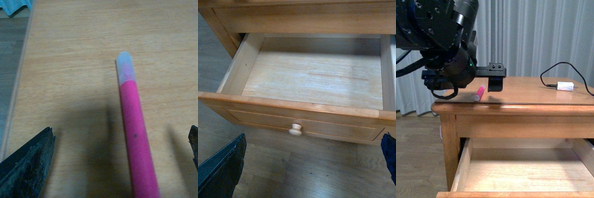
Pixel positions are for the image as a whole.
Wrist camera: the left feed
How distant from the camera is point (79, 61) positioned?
0.575 feet

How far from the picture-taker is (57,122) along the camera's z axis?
0.448 feet

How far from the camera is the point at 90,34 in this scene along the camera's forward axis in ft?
0.654

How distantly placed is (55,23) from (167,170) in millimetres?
206

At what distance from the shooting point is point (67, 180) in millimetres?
113

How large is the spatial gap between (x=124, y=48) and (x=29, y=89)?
0.109 m

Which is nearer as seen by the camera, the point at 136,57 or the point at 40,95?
the point at 40,95

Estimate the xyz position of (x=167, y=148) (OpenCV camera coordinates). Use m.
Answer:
(0.052, 0.038, 0.123)

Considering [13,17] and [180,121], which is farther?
[13,17]

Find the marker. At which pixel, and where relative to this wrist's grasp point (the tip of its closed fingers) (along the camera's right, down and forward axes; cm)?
[135, 132], offset (1.3, 0.4, 1.7)

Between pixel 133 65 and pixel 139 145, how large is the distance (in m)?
0.088

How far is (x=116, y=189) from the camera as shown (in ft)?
0.361

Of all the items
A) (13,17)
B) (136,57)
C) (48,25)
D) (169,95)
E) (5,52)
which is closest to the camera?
(169,95)

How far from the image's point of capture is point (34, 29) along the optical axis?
0.682ft

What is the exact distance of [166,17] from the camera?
22.0 centimetres

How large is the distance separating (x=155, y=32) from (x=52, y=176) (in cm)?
19.0

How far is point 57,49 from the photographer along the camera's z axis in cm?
18.6

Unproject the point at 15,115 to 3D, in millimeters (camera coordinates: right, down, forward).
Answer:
(-70, 14, 141)
